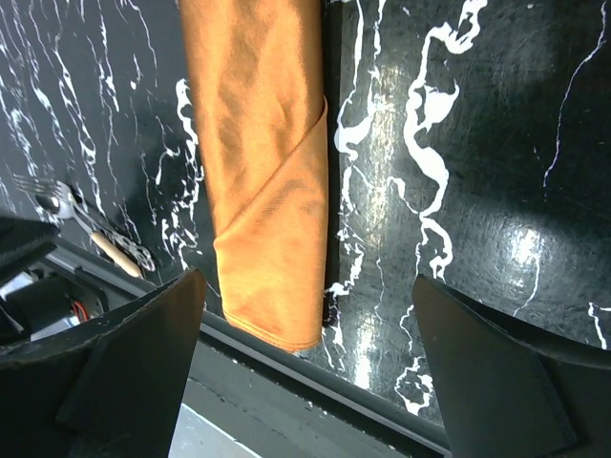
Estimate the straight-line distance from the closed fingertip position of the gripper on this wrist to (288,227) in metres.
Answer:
0.084

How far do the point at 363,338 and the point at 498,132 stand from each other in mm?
154

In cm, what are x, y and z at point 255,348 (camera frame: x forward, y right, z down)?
(34.1, -4.9, 10.6)

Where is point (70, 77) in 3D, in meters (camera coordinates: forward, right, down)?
(0.331, -0.214, -0.139)

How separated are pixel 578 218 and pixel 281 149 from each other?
14.8cm

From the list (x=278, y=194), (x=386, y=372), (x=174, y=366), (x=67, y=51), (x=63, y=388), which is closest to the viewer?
(x=63, y=388)

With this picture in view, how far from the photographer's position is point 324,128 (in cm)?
20.1

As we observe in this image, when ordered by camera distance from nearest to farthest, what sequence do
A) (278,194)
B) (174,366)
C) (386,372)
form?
1. (174,366)
2. (278,194)
3. (386,372)

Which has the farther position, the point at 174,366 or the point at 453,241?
the point at 453,241

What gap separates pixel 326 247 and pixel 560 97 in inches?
5.43

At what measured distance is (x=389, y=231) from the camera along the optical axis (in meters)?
0.212

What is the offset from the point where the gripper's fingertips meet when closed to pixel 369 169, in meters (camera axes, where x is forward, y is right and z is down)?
(0.055, 0.035, -0.054)

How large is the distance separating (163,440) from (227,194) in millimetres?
159

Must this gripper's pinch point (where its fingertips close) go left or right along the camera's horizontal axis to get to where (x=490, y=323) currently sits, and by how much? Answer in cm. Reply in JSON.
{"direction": "right", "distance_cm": 4.6}

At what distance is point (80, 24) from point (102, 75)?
1.59 inches

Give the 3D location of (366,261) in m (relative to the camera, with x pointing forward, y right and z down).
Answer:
(0.229, 0.035, 0.018)

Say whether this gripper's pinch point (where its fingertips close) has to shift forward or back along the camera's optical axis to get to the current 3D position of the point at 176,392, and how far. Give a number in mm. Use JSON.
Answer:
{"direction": "back", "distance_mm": 29}

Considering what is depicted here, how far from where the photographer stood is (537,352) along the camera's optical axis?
71 millimetres

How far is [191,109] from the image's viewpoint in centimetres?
26.3

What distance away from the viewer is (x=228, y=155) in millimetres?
225

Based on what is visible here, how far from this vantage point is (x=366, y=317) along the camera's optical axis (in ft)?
0.805

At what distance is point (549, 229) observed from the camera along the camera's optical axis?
16.6 cm

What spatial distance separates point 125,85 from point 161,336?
256 millimetres

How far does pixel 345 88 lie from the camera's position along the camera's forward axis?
194 mm

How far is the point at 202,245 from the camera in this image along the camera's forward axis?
315mm

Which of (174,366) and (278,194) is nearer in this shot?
(174,366)

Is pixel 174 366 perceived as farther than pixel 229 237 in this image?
No
